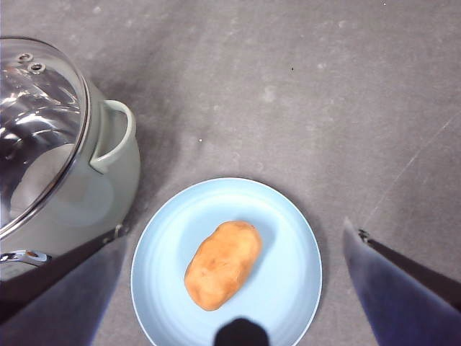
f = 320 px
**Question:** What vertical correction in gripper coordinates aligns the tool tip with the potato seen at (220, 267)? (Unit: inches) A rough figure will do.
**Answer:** Move the gripper 5 inches down.

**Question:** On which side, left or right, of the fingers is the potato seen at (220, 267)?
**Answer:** From what I can see, left.

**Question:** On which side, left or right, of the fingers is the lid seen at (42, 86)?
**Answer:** From what I can see, left.

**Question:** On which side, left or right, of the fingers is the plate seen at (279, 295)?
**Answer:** From what I can see, right.

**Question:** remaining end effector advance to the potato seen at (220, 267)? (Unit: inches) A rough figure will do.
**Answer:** 5 inches.

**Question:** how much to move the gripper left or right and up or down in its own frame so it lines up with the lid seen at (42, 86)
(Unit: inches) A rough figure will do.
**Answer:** Shift 9 inches left and 1 inch up.

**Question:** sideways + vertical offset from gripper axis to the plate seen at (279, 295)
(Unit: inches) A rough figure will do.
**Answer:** Move 2 inches right and 7 inches down.

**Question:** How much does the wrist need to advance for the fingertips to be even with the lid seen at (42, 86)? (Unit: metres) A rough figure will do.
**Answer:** Estimated 0.27 metres.

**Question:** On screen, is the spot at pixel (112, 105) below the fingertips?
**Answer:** No.

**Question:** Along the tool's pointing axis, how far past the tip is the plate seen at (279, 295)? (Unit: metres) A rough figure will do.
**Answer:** Close to 0.16 metres.

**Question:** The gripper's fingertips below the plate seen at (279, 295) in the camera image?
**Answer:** No.

